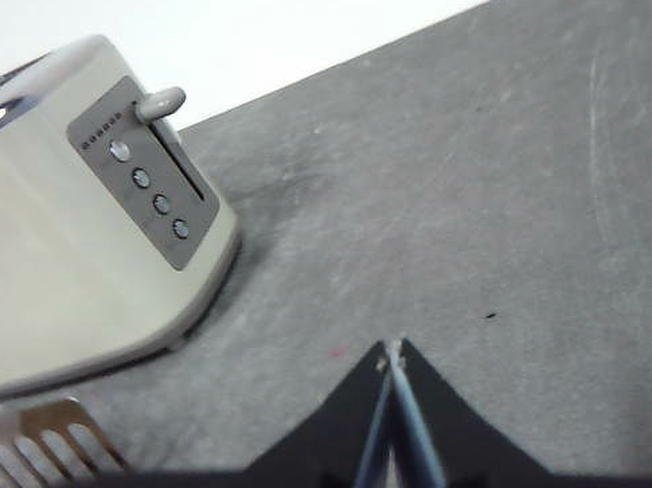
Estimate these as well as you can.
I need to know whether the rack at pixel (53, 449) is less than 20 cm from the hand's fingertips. no
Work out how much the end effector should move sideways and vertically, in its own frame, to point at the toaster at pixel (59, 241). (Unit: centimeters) left 18.8 cm; down 5.4 cm
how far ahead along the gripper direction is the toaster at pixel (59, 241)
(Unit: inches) 8.5 in
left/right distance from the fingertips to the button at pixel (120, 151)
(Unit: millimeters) left 166 mm
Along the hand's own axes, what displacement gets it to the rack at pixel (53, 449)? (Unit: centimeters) left 19.2 cm; down 16.3 cm; forward 17.3 cm
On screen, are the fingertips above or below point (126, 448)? above
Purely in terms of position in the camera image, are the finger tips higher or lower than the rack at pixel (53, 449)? higher
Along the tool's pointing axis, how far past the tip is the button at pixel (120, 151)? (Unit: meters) 0.260 m
